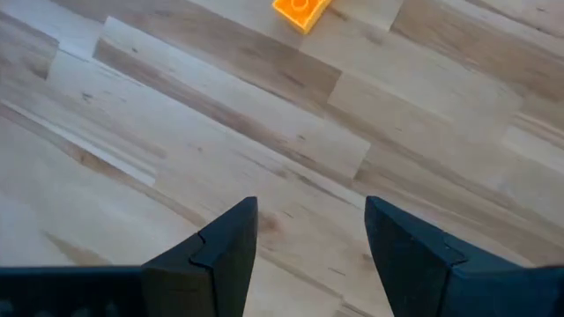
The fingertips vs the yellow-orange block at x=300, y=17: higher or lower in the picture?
lower
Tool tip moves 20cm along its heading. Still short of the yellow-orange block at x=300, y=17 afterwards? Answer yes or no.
no
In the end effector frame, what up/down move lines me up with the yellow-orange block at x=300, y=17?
up 8.2cm
